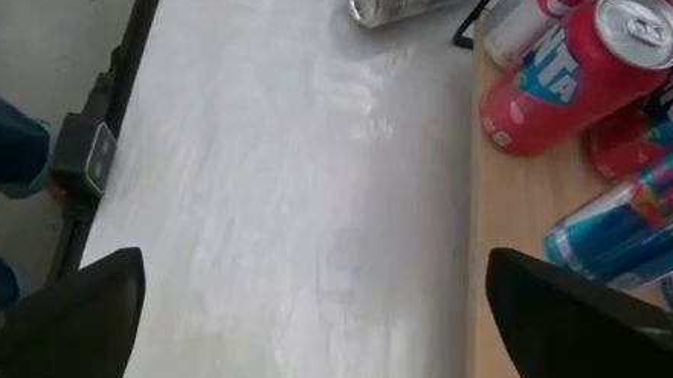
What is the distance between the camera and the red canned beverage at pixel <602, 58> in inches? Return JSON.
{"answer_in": 11}

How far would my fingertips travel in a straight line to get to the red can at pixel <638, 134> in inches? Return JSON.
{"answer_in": 13}

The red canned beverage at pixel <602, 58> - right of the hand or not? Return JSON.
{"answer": true}

